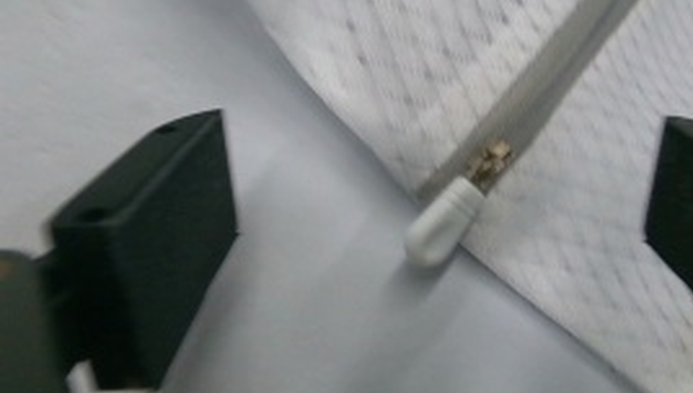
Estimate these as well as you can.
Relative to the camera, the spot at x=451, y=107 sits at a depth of 15 cm.
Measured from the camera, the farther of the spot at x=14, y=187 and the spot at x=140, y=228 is the spot at x=14, y=187.
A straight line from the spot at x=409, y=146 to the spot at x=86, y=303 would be 9 cm long.
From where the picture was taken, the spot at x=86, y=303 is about 8 cm away.
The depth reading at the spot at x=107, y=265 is 7 cm.
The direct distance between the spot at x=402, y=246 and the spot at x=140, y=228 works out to 8 cm.
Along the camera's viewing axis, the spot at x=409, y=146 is 15 cm out.
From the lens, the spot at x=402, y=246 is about 15 cm away.
